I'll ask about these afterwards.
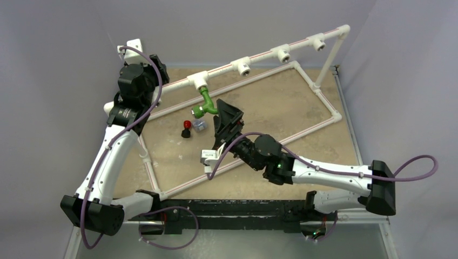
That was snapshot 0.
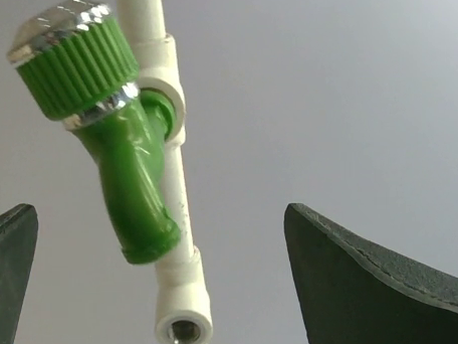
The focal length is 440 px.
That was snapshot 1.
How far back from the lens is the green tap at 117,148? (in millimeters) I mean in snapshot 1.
134 mm from the camera.
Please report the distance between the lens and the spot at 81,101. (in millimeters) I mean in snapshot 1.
128 mm or so.
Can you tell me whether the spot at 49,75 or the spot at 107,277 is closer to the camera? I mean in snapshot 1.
The spot at 49,75 is the nearer one.
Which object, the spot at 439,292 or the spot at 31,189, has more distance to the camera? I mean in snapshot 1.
The spot at 31,189 is the more distant one.
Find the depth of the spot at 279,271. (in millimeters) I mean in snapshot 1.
689 mm, roughly.
